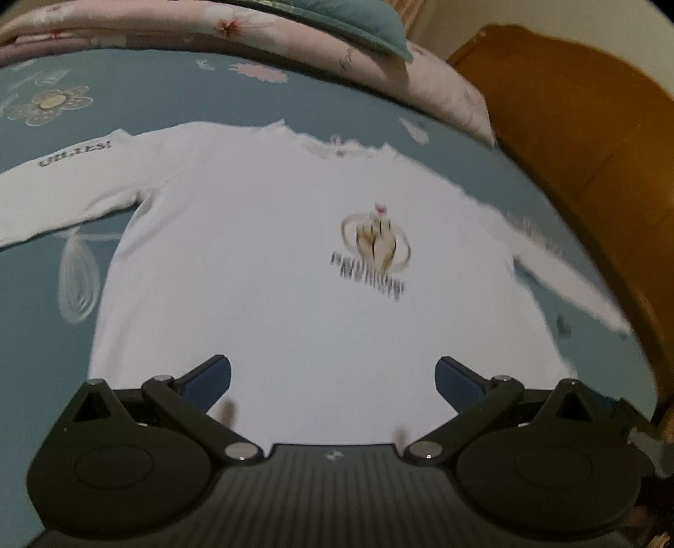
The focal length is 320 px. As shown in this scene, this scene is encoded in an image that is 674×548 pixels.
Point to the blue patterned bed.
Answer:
(38, 320)

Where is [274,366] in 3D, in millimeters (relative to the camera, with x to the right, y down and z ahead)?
(-38, 52, 194)

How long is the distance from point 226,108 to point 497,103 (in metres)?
1.14

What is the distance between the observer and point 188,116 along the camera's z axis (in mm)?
364

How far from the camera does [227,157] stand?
12.60 inches

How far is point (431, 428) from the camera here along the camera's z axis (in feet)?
0.67

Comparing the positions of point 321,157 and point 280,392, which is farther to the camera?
point 321,157

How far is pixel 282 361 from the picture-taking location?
198 millimetres

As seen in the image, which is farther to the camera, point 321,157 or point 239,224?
point 321,157

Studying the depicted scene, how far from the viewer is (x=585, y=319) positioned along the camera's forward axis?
413 mm

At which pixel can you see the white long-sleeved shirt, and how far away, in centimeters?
[269, 269], 24.2 centimeters

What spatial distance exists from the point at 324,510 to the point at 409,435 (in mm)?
172

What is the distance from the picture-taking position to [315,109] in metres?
0.53

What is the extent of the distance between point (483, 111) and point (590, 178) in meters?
0.44

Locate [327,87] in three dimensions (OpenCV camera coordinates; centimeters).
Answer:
(-1.5, -48.7, 66.6)

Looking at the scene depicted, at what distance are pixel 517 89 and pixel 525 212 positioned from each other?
0.75 m

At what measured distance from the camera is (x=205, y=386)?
0.11 m

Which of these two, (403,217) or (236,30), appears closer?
(403,217)

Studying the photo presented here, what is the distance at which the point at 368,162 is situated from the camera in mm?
430
